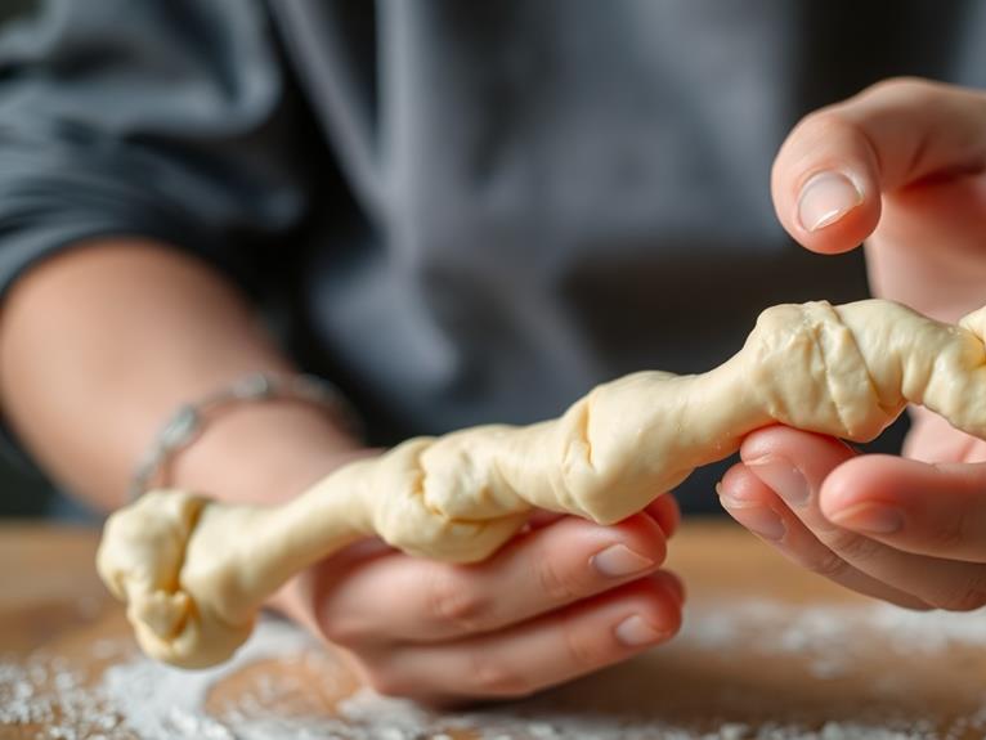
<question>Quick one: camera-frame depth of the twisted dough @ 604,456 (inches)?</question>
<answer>It's about 13.9 inches away.</answer>
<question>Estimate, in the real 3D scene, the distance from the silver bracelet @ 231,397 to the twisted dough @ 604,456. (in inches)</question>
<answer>~6.6 inches</answer>
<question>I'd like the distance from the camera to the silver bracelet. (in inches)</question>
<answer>That's 19.0 inches.</answer>
